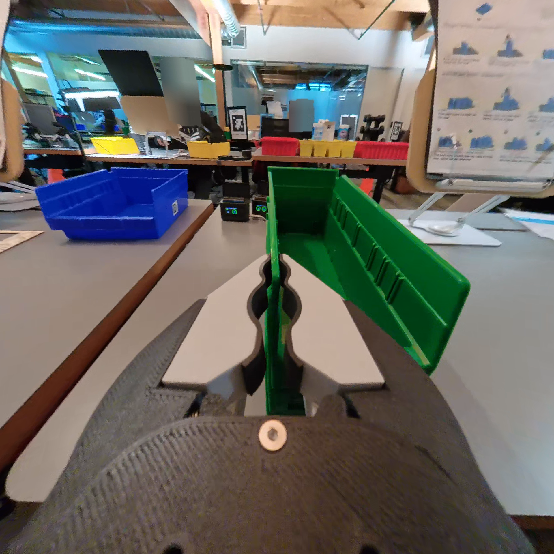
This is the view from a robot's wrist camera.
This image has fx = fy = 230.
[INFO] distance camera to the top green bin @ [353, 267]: 249mm
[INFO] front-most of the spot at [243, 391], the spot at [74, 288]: the spot at [243, 391]
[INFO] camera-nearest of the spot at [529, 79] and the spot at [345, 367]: the spot at [345, 367]
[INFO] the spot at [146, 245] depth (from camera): 476mm
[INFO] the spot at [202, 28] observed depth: 4602mm
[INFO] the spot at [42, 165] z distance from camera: 1750mm
